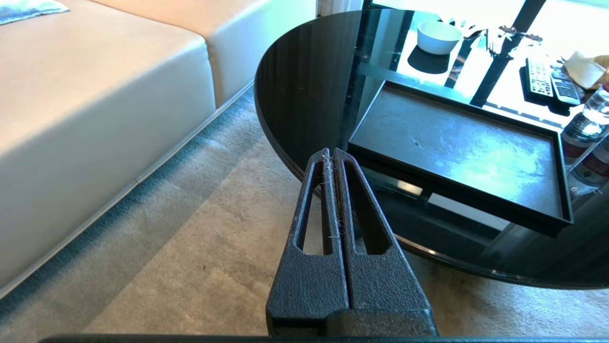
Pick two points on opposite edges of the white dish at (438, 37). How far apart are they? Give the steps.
Actual size ≈ 11.7 cm
Edges: (417, 36), (460, 39)
Apparent size = √((460 - 417)² + (39 - 36)²) = 43 px
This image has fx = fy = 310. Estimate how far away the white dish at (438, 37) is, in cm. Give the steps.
Distance = focal length × actual size / apparent size = 310 × 11.7 / 43 = 84.3 cm
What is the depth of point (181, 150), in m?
1.151
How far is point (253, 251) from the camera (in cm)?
88.9
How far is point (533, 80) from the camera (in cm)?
74.2
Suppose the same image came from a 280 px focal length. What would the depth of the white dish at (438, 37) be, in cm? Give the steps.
Distance = focal length × actual size / apparent size = 280 × 11.7 / 43 = 76.2 cm
